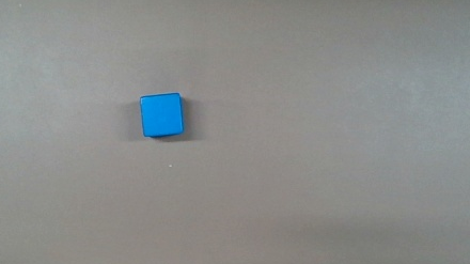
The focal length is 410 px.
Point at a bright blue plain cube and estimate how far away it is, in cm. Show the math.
Position in the image: (161, 108)
Edges: (160, 94), (164, 136)
Size in pixels = sqrt((164 - 160)^2 + (136 - 94)^2) = 42 px
Physical size: about 5.2 cm
Depth = focal length * physical size / size in pixels = 410 * 5.2 / 42 = 50.8 cm
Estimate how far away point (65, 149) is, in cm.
56.5
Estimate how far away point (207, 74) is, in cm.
55.0
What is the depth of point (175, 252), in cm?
57.4
